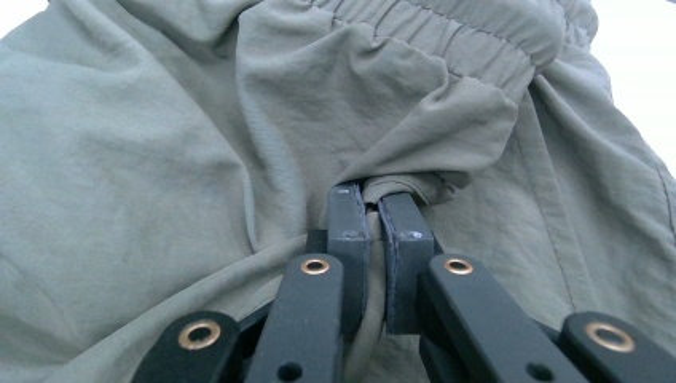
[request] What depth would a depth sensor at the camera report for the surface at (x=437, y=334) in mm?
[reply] 68 mm.
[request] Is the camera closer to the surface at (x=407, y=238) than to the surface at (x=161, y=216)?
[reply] Yes.
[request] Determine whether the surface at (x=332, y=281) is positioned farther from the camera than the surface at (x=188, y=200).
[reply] No.
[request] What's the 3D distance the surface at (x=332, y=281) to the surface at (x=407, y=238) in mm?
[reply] 20 mm.
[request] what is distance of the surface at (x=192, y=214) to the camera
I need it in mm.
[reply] 109 mm.
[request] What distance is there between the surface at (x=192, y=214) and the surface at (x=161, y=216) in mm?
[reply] 9 mm.
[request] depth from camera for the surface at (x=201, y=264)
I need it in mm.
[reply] 100 mm.
